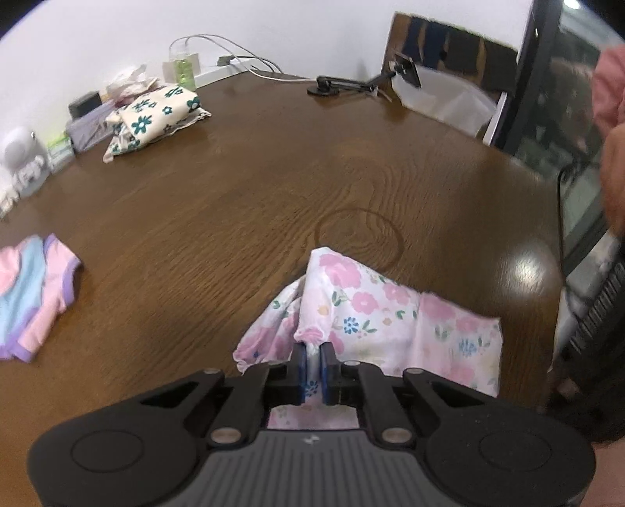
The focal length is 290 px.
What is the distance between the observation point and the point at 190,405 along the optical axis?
2.64 inches

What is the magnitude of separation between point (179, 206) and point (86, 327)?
0.507 ft

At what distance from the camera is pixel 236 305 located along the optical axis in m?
0.210

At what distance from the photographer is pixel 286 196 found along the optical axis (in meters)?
0.280

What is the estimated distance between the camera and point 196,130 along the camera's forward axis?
0.376m

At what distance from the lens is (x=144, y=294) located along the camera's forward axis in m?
0.214

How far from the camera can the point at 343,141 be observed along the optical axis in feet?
1.139

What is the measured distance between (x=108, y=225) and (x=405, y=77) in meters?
0.609

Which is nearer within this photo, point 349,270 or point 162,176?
point 349,270

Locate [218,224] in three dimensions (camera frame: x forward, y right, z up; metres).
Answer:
(0.258, -0.086, 0.047)

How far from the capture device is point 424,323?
18.0cm

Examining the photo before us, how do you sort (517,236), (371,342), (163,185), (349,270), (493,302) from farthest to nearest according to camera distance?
(163,185)
(517,236)
(493,302)
(349,270)
(371,342)

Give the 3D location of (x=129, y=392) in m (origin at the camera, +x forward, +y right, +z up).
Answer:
(0.166, -0.132, -0.085)

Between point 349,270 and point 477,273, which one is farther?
point 477,273

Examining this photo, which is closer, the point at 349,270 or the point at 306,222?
the point at 349,270

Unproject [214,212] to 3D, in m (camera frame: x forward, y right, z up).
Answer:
(0.267, -0.094, 0.061)

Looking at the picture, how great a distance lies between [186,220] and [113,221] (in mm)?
99

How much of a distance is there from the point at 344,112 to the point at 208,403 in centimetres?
45.1

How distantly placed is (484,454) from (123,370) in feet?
0.733

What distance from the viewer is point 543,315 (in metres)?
0.206

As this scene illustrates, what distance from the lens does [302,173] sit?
30.4 centimetres

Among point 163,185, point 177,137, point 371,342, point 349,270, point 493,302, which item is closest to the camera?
point 371,342

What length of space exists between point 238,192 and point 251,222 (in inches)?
1.95
